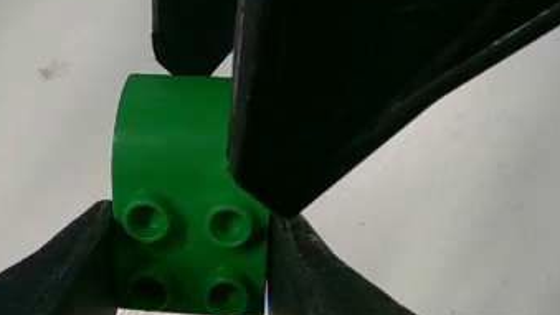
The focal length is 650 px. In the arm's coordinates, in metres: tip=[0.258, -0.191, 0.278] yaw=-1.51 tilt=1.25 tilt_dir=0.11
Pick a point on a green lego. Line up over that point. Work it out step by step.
Green lego: at (192, 230)
Where the gripper would land: (189, 218)
Offset right in the image ≈ 0.005 m
Offset up in the image ≈ -0.008 m
Image right, in the arm's axes = (cos(yaw), sin(yaw)) = (cos(-1.51), sin(-1.51)) = (0.061, -0.998)
Image up, in the arm's axes = (-sin(yaw), cos(yaw)) = (0.998, 0.061)
Move = offset right × image right + offset up × image up = 0.005 × (0.061, -0.998) + (-0.008) × (0.998, 0.061) = (-0.008, -0.005) m
New position = tip + move = (0.258, -0.191) + (-0.008, -0.005) = (0.250, -0.196) m
Distance to move = √((-0.008)² + (-0.005)²) = 0.009 m
Already lined up (within 0.02 m)? 0.009 < 0.02, so yes
